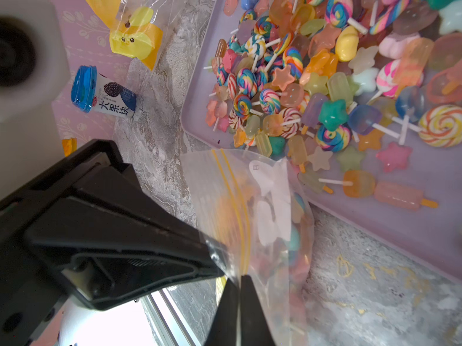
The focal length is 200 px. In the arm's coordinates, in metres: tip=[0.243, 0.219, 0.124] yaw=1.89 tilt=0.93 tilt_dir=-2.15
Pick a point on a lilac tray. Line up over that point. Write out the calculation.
Lilac tray: pixel (454, 181)
Spot straight below the gripper: (318, 256)
Gap right in the image ≈ 0.093 m
Gap up in the image ≈ 0.053 m
Image right, in the arm's axes = (cos(yaw), sin(yaw)) = (cos(1.89), sin(1.89)) = (-0.314, 0.949)
Image up, in the arm's axes = (-sin(yaw), cos(yaw)) = (-0.949, -0.314)
Move = gap right × image right + gap up × image up = 0.093 × (-0.314, 0.949) + 0.053 × (-0.949, -0.314) = (-0.079, 0.072) m
New position = tip + move = (0.243, 0.219) + (-0.079, 0.072) = (0.164, 0.291) m
Length of the move = √((-0.079)² + 0.072²) = 0.107 m
Already lined up (within 0.02 m)? 0.107 ≥ 0.02, so no
